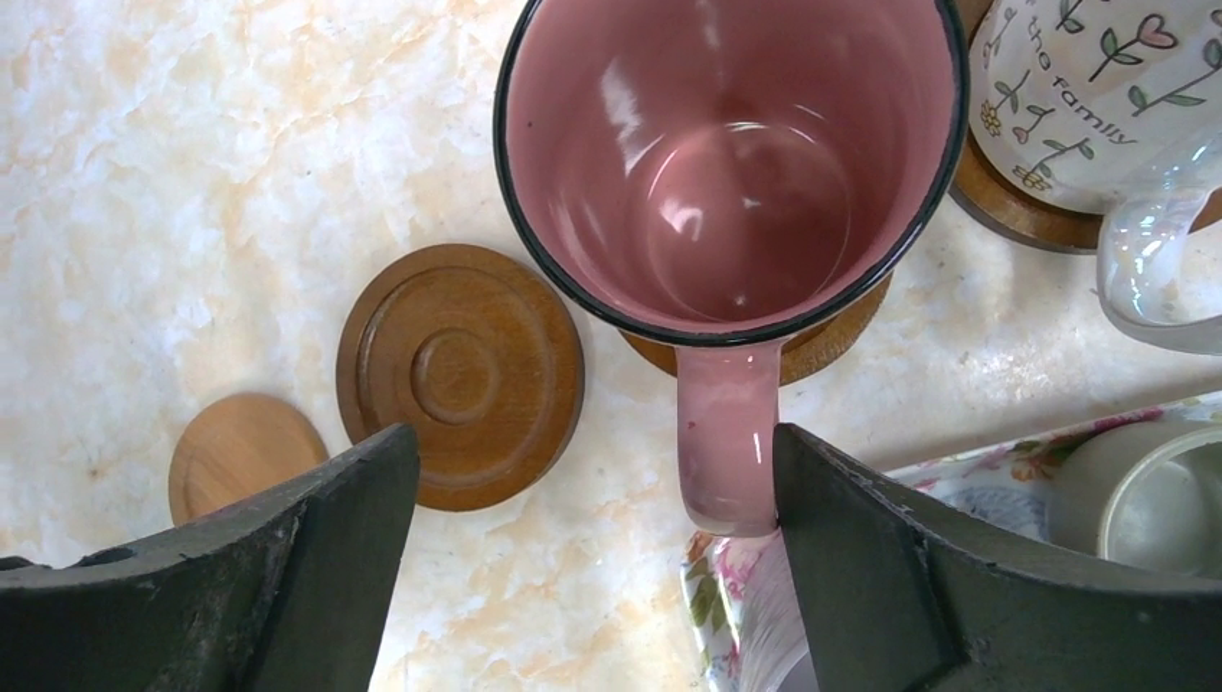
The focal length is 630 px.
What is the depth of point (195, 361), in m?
0.302
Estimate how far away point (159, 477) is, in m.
0.308
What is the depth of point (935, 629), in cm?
7.6
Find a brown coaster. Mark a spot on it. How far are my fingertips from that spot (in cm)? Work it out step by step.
Where the fingertips would meet: pixel (594, 436), depth: about 14.9 cm
Brown coaster: pixel (460, 364), depth: about 25.8 cm
Ahead = object depth - fingertip depth = 25.8 - 14.9 = 10.9 cm
Right of the fingertips: about -5.9 cm
Down from the fingertips: about -1.5 cm
Total distance = sqrt(ahead^2 + right^2 + down^2) = sqrt(10.9^2 + (-5.9)^2 + (-1.5)^2) = 12.5 cm
